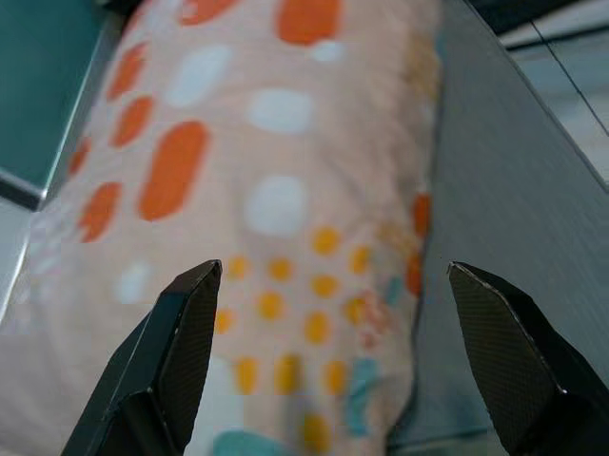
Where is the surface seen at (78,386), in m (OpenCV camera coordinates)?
(-0.126, 0.092, 0.215)

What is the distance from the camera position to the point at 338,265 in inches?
8.49

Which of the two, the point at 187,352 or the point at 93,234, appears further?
the point at 93,234

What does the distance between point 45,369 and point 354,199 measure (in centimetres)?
21.2

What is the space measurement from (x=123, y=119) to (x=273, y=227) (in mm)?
170

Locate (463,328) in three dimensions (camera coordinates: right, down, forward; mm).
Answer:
(44, 30, 108)

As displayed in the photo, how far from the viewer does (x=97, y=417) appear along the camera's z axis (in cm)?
6.3

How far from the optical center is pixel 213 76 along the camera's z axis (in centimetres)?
28.5

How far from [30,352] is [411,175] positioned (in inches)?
11.26

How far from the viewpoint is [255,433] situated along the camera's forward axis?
177mm

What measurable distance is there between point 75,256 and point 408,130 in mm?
257

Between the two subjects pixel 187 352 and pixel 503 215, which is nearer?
pixel 187 352

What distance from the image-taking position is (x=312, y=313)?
0.651ft

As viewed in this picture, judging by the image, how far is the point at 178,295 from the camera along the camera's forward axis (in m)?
0.09

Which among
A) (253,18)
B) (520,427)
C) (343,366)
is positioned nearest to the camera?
(520,427)

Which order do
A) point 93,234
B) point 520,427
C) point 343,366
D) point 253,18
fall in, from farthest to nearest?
1. point 253,18
2. point 93,234
3. point 343,366
4. point 520,427

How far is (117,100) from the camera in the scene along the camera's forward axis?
31.9 centimetres

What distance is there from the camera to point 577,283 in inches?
10.42

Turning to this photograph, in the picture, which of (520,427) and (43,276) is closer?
(520,427)

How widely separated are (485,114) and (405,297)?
21.4 cm

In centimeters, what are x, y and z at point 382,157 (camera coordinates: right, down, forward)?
(5.4, -4.5, 27.0)

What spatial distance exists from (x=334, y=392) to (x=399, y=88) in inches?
9.12

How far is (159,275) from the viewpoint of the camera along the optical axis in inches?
8.63
